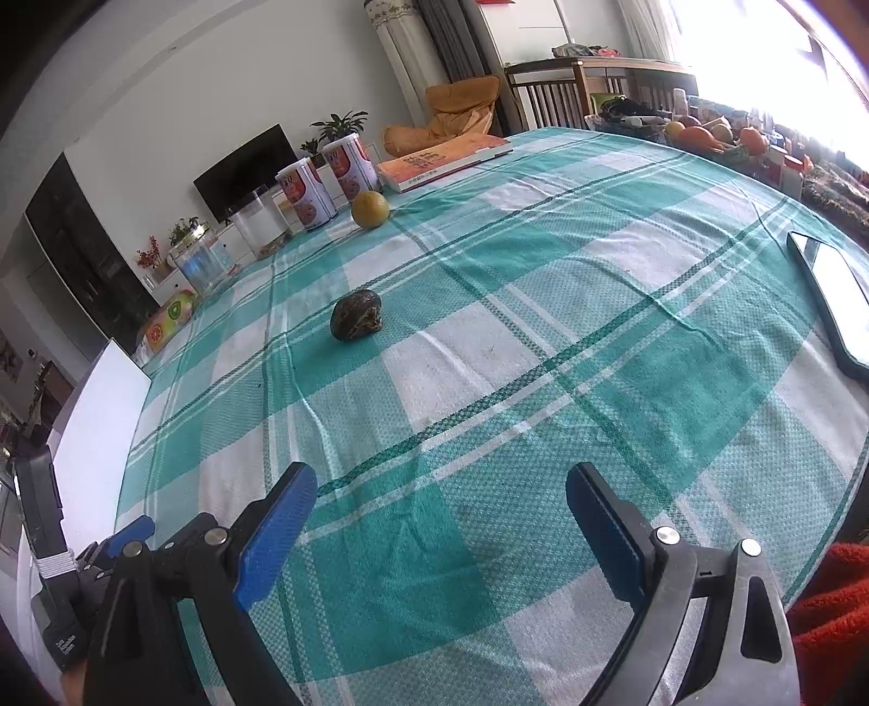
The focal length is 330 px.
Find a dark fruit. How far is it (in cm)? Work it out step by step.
Location: (356, 322)
Endpoints: (330, 319), (381, 311)
Apparent span = √((381 - 330)² + (319 - 311)²) = 52 px
Real span ≈ 3.7 cm
Depth = focal length · real span / apparent span = 330 · 3.7 / 52 = 23.5 cm
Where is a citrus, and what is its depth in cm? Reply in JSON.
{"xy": [370, 209], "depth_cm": 36.8}
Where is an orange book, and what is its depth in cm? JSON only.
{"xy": [443, 161], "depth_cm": 44.8}
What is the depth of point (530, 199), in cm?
30.8
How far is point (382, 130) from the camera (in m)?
2.253
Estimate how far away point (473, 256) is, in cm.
26.5
